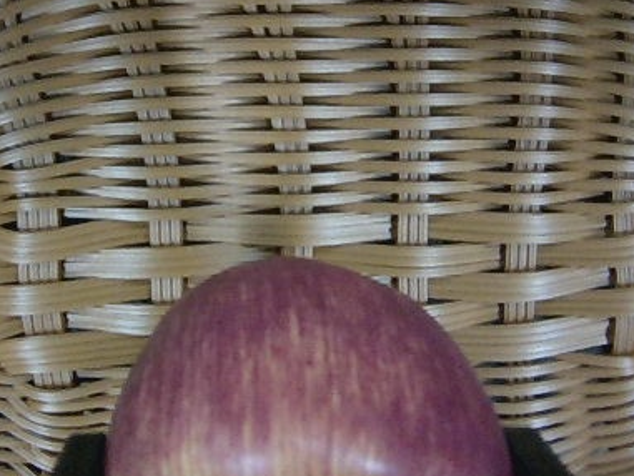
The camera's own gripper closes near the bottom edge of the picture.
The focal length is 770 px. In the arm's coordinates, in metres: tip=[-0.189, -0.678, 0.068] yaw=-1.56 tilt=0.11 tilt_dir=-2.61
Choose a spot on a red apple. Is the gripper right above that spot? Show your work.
Red apple: at (307, 431)
Spot straight below the gripper: (273, 348)
Offset right in the image ≈ -0.003 m
Offset up in the image ≈ 0.027 m (measured in the arm's xy plane; from this camera angle, the point appears below the landing spot)
Image right, in the arm's axes = (cos(yaw), sin(yaw)) = (cos(-1.56), sin(-1.56)) = (0.011, -1.000)
Image up, in the arm's axes = (-sin(yaw), cos(yaw)) = (1.000, 0.011)
Move = offset right * image right + offset up * image up = -0.003 * (0.011, -1.000) + 0.027 * (1.000, 0.011) = (0.027, 0.003) m
Target = tip + move = (-0.189, -0.678) + (0.027, 0.003) = (-0.162, -0.675) m
Distance to move = sqrt(0.027^2 + 0.003^2) = 0.027 m
Lined up (within 0.02 m)? 0.027 >= 0.02, so no
